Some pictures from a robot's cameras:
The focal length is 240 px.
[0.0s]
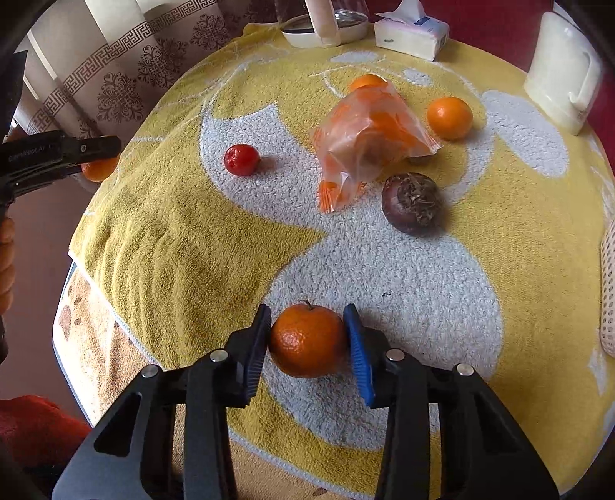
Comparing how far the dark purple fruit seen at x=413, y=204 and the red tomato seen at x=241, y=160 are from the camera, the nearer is the dark purple fruit.
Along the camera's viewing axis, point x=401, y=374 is 6.5 cm out.
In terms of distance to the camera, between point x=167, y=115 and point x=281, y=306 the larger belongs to point x=167, y=115.
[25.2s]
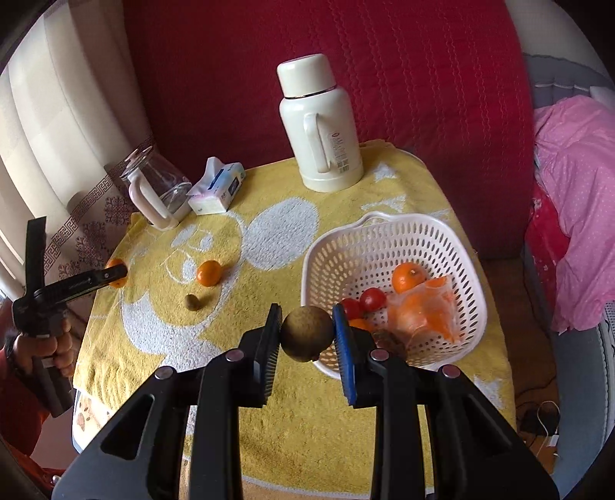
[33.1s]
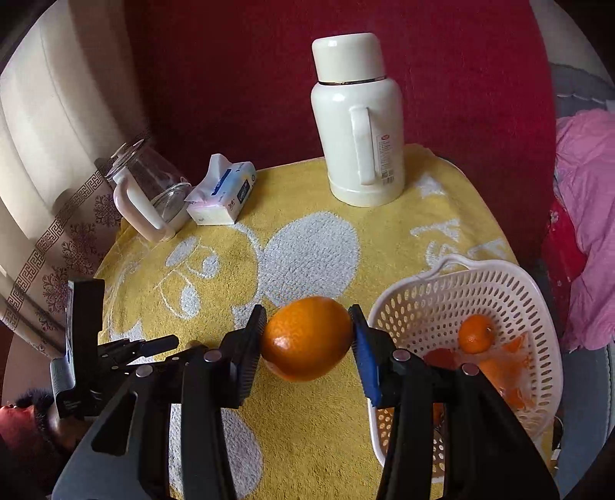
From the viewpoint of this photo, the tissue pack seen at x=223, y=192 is 37.4 cm away.
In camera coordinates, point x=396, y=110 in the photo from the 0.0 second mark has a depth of 11.5 cm.
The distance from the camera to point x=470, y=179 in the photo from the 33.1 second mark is 67.9 cm.
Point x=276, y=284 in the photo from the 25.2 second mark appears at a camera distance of 32.5 cm.
